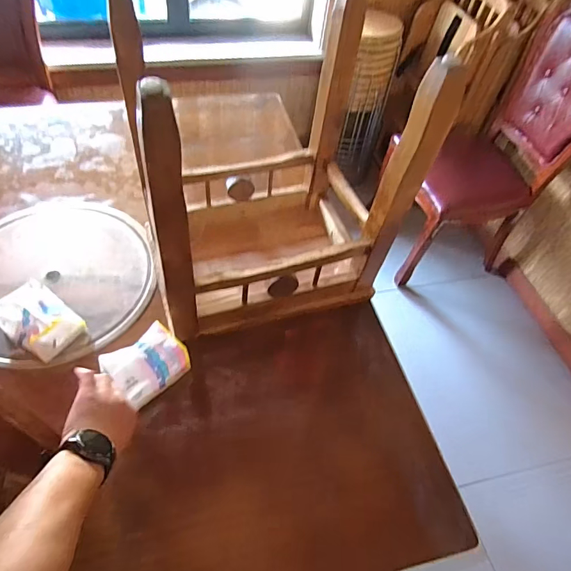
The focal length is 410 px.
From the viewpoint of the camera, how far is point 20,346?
678mm

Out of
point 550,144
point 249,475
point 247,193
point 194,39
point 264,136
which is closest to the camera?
point 249,475

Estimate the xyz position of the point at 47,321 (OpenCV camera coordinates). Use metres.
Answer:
(-0.384, 0.058, 0.642)

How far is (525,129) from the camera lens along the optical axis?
1.609 m

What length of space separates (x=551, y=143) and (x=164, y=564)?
1697 millimetres

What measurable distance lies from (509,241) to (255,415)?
5.173 feet

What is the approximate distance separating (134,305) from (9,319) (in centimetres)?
20.0

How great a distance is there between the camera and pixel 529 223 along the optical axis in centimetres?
172.9

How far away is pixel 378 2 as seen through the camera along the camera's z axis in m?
1.857

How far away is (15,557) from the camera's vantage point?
0.272 m

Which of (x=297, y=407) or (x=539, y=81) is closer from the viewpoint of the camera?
(x=297, y=407)

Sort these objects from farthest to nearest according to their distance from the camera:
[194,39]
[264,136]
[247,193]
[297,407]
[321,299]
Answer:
1. [194,39]
2. [264,136]
3. [247,193]
4. [321,299]
5. [297,407]

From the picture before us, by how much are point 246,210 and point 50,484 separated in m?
0.625

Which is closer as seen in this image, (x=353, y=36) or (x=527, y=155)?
(x=353, y=36)

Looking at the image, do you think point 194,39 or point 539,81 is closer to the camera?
point 539,81

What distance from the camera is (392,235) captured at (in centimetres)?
68.0

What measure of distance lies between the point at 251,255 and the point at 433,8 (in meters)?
1.613

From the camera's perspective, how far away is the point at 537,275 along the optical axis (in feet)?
5.689

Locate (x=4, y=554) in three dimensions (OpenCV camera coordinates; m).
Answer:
(-0.198, 0.189, 0.272)

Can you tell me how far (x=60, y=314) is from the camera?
0.667 meters

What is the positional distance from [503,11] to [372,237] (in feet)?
4.580

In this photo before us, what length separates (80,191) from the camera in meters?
0.931

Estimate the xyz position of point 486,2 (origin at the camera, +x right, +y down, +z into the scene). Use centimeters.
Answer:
(74.2, -105.1, 160.5)
